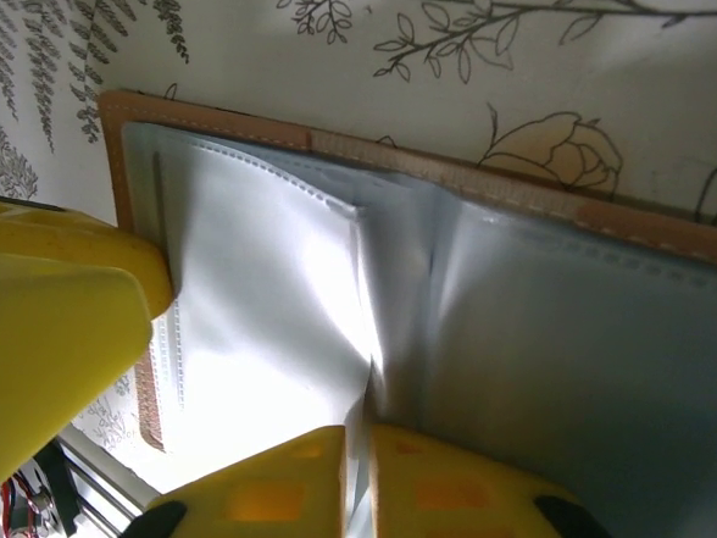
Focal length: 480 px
The surface at 279,110 appears at a camera distance of 83 millimetres.
The surface at 566,301 lies at roughly 62 millimetres from the camera.
In camera coordinates, the surface at 543,397 has a depth of 69 millimetres.
Looking through the camera, the surface at 124,304 is about 79 millimetres away.
The surface at 611,467 and the surface at 543,397 sit about 13 millimetres from each other.
As the crow flies, the surface at 566,301 to the surface at 96,394 is 73 millimetres.
